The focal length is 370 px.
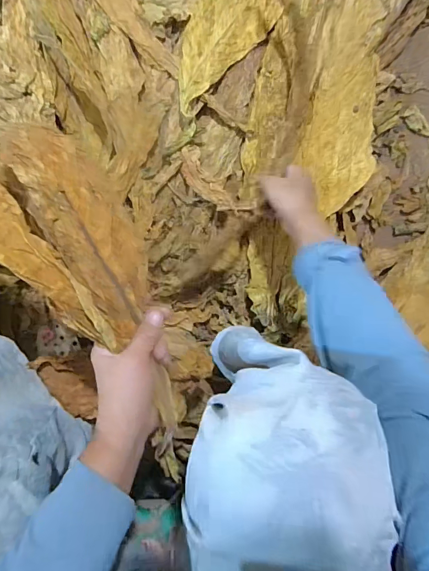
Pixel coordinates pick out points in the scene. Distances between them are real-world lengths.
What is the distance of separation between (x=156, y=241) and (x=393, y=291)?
417 millimetres

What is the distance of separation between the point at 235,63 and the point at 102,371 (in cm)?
48.9

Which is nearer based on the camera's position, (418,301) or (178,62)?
(178,62)

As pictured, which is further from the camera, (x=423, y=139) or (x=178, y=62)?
(x=423, y=139)

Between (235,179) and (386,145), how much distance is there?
0.30 metres

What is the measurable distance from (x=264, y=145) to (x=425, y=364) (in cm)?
38.8

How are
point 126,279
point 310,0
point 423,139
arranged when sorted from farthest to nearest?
point 423,139 > point 310,0 > point 126,279

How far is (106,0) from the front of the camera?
1.658 feet

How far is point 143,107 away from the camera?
51.9 cm

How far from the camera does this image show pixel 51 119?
0.50 meters

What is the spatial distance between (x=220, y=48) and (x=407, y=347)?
1.593ft

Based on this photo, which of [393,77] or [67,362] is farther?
[393,77]

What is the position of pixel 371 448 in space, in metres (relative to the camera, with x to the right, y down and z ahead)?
(0.087, 0.090, 0.221)

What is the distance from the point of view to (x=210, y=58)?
20.53 inches

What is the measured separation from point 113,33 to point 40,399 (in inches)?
21.28

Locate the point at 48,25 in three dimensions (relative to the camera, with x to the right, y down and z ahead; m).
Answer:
(-0.240, -0.376, 0.480)

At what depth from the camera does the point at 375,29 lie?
1.849 ft

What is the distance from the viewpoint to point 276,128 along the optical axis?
0.56m

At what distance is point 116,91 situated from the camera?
1.725 feet

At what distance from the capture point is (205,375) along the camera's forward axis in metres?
0.44

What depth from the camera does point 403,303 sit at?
0.61 metres

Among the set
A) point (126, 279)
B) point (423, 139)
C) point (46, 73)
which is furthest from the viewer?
point (423, 139)

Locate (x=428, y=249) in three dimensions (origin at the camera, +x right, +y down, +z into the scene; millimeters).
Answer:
(365, -65, 643)
